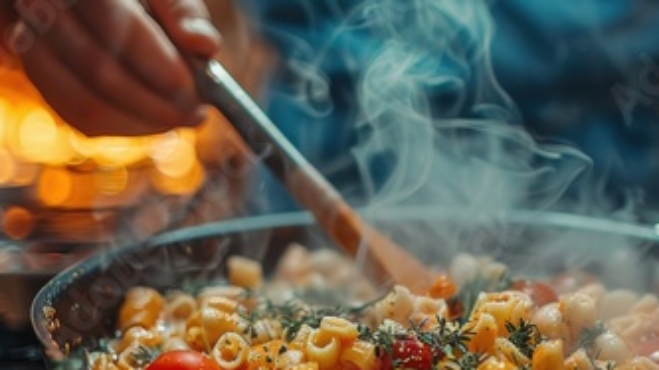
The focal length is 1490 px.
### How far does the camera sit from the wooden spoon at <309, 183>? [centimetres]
The camera is 65.1 cm from the wooden spoon at <309, 183>.

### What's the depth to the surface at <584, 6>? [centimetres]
I'd say 89.8 cm.

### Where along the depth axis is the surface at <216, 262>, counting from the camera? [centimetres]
68.2 cm.

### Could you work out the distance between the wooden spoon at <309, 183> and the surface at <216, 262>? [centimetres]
approx 6.4 cm

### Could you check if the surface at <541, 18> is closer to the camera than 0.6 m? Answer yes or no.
no

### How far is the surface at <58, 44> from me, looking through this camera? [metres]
The depth is 0.624 m.

